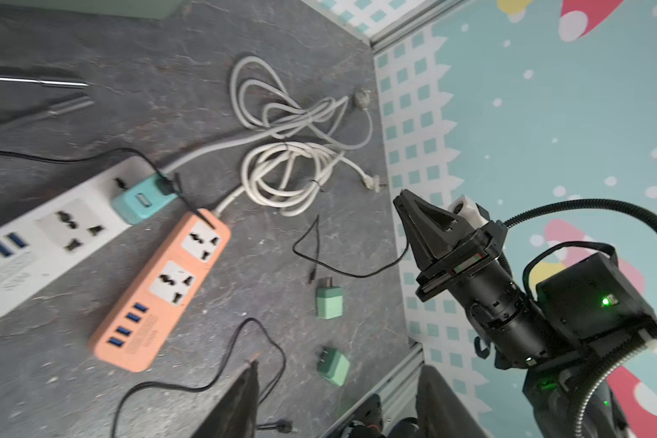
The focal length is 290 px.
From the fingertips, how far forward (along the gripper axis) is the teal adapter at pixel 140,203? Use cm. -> 16.1 cm in the pointing direction.
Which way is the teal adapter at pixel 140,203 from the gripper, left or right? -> Should be left.
